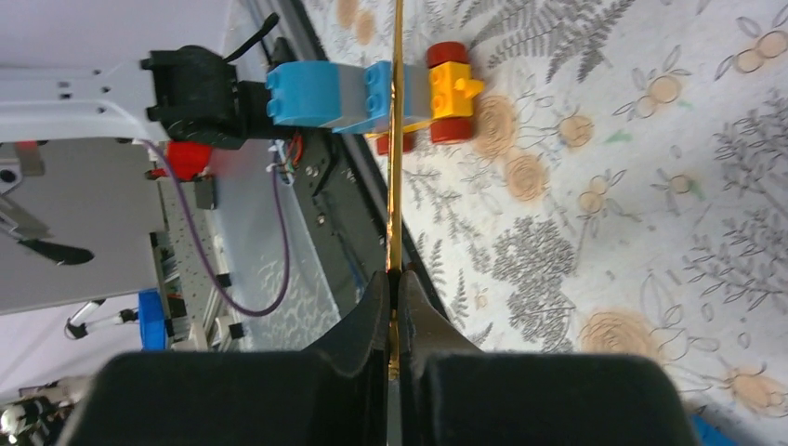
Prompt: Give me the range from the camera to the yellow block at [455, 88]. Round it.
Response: 24 cm

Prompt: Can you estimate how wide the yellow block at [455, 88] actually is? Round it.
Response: 3 cm

